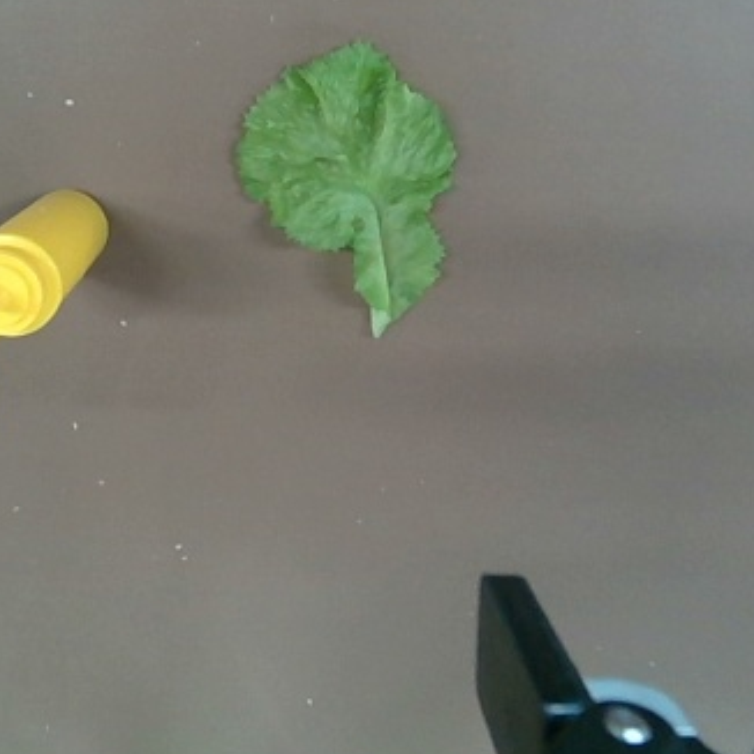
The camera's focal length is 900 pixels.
Which direction on screen, down or up, brings the yellow squeeze bottle to the green lettuce leaf?
Up.

Which way should someone move the yellow squeeze bottle so it appears centred left-to-right in the photo, with the camera unchanged?
Right.

Which way along the image's horizontal axis does the green lettuce leaf need to go to meet the yellow squeeze bottle? Reply with left or right.
Left.

